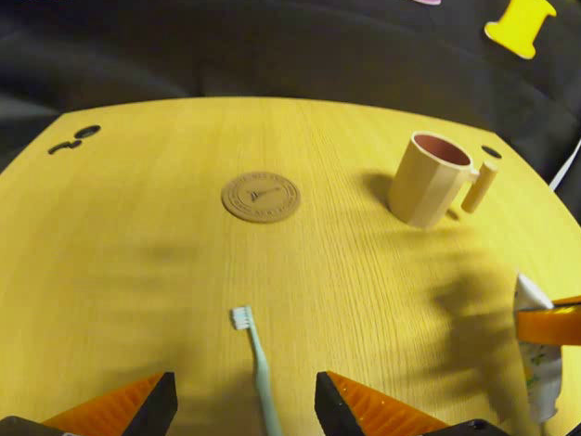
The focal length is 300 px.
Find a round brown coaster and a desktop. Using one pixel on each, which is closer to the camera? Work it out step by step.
Round brown coaster: at (261, 197), depth ~ 36.9 cm
Desktop: at (75, 277), depth ~ 28.6 cm
Depths: 28.6 < 36.9
Answer: desktop
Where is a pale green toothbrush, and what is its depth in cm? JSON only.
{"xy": [265, 393], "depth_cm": 21.0}
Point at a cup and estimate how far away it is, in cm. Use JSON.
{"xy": [432, 177], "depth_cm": 27.8}
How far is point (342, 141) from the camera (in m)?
0.468
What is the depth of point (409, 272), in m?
0.293
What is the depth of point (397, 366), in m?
0.226
